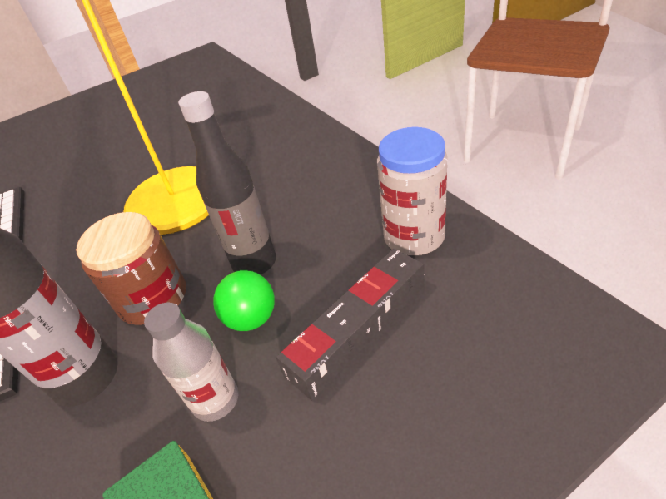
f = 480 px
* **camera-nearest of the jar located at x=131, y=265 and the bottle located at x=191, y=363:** bottle
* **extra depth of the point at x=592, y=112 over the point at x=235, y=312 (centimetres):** 173.5
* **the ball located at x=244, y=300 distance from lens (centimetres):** 50.7
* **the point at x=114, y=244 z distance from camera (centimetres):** 52.0
